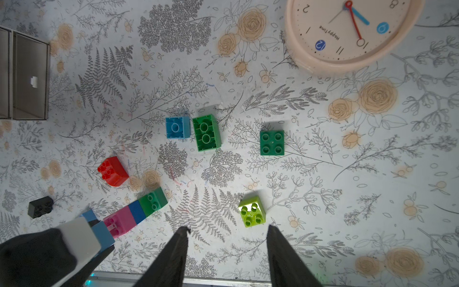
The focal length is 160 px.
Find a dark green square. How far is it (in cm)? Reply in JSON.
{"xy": [271, 143], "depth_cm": 21.6}
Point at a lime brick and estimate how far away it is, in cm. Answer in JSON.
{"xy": [252, 211], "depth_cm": 23.0}
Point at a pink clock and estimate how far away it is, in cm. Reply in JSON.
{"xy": [347, 32], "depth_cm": 17.4}
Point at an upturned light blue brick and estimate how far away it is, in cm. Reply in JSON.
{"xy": [177, 127], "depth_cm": 25.4}
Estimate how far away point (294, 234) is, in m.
0.241
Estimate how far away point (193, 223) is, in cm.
28.5
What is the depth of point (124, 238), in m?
0.334
